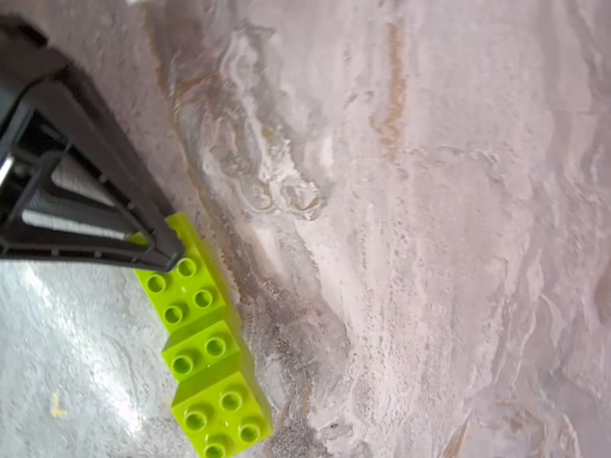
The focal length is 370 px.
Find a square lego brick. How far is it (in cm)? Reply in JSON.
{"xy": [222, 410], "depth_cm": 15.6}
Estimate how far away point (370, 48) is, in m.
0.215
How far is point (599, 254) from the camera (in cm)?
25.5
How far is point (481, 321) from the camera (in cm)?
25.1
